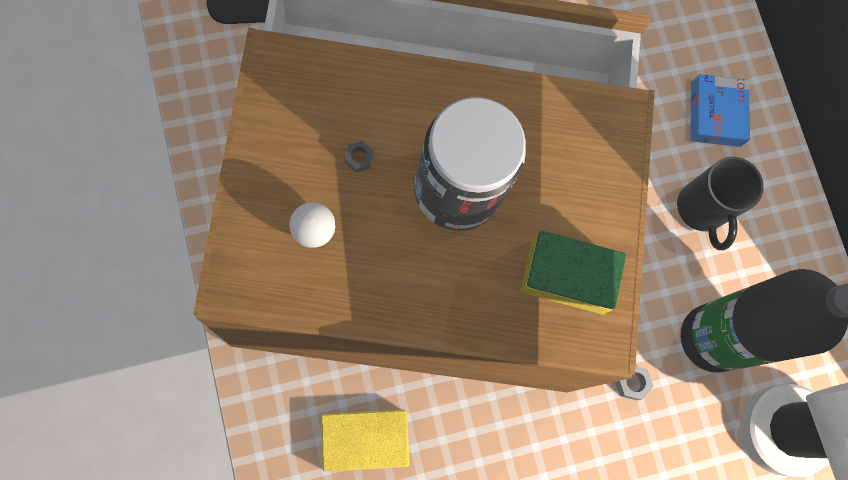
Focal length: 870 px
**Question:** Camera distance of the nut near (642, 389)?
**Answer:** 107.1 cm

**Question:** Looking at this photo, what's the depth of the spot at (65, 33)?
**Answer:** 202.3 cm

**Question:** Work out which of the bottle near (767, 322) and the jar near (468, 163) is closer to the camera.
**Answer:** The jar

